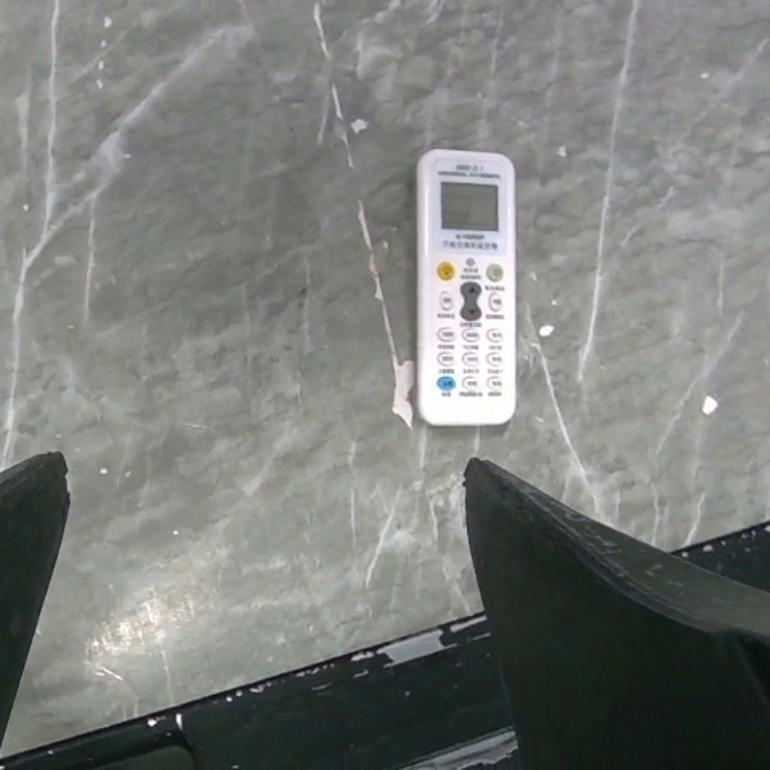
Q: Along the approach direction, how far is the remote control @ column 466, row 180 past the fingertips? I need it in cm. Round it. Write numbers in words.
A: Twenty-one centimetres.
Q: to reach the remote control @ column 466, row 180 do the jaws go right?
A: Yes.
